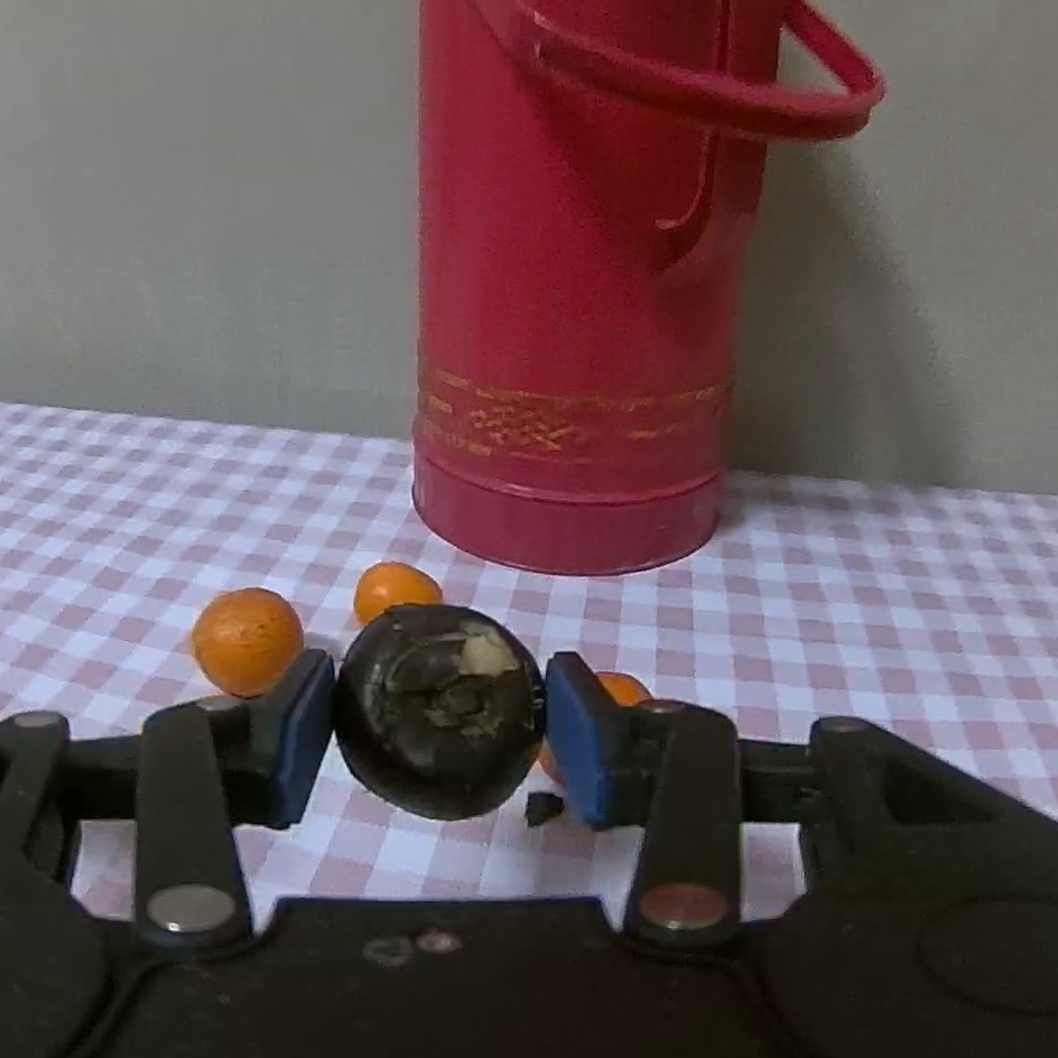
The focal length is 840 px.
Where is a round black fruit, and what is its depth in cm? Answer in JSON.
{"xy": [439, 725], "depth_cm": 12.5}
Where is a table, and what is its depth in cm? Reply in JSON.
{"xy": [964, 665], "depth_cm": 27.9}
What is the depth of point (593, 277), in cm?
30.1
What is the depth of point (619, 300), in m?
0.30
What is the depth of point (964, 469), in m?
0.44
